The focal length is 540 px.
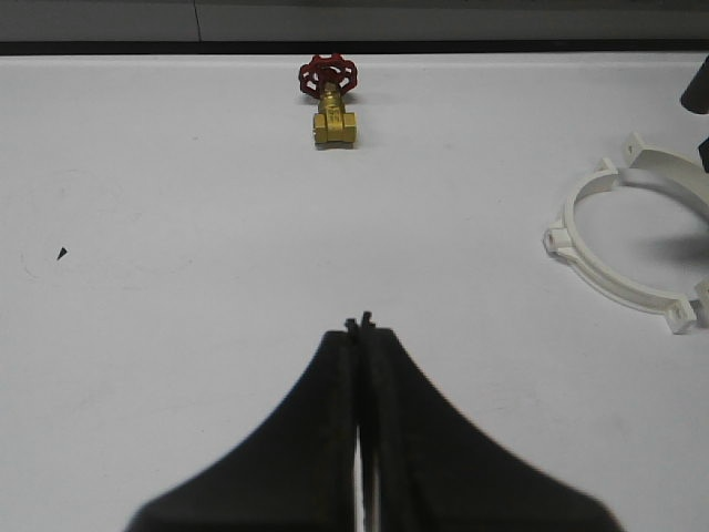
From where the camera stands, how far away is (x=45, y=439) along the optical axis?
30.1 centimetres

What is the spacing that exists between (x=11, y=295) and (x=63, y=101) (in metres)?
0.195

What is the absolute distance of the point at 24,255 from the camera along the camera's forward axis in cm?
37.2

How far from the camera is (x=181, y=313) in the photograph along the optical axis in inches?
13.96

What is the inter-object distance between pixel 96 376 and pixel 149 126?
0.221 metres

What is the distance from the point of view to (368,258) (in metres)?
0.392

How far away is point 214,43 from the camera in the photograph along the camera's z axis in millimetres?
530

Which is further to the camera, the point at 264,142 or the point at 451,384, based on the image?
the point at 264,142

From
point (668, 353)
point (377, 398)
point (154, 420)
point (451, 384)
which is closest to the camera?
point (377, 398)

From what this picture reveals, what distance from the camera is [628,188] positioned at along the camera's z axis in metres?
0.452

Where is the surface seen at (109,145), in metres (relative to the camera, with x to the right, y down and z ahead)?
(-0.199, -0.077, 0.441)

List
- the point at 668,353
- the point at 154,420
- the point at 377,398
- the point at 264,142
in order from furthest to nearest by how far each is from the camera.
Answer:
the point at 264,142
the point at 668,353
the point at 154,420
the point at 377,398

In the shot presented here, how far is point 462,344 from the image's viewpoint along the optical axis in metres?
0.355

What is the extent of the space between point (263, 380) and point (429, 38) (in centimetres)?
38.7

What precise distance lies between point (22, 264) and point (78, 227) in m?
0.042

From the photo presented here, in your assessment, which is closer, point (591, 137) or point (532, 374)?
point (532, 374)

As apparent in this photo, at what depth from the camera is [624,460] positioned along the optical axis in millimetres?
316

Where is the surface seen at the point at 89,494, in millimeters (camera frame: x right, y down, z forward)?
(-139, 133, 287)

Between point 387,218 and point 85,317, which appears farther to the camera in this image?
point 387,218

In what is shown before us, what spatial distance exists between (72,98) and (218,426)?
0.325m

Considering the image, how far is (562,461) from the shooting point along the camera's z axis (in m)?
0.313

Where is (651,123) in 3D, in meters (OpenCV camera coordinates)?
(0.274, -0.109, 0.506)

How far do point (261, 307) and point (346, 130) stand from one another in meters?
0.169
